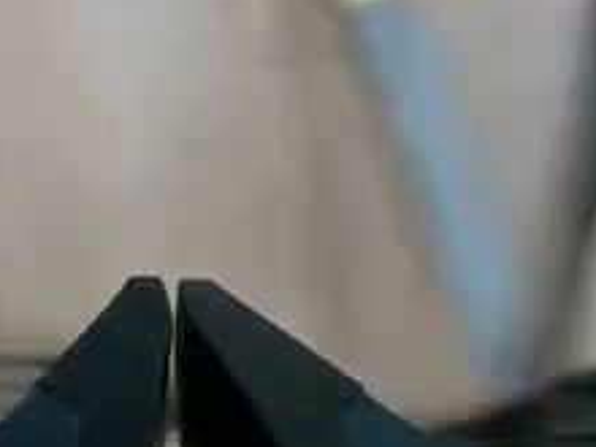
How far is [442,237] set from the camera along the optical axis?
24.6 cm

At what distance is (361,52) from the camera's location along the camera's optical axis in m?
0.240

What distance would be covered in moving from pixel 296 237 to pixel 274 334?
15.2 centimetres

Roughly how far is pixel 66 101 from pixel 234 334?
0.161 meters

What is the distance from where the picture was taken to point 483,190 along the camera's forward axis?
246mm

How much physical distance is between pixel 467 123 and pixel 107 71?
96 mm

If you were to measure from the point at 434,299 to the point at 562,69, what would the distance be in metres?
0.067

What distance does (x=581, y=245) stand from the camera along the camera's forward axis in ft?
0.818

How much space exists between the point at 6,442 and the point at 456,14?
0.200 metres

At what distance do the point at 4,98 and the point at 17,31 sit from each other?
0.75 inches

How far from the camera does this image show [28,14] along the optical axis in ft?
0.756

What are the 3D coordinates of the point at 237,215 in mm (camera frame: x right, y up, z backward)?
(-17, 2, -241)

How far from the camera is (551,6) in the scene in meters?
0.243

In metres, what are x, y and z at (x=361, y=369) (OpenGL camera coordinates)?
(0.015, -0.039, -0.247)

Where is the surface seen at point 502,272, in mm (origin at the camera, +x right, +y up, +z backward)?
(51, -12, -248)

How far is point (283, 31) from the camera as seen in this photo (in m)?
0.237

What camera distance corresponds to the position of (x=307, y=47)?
23.8cm

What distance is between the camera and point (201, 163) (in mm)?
239
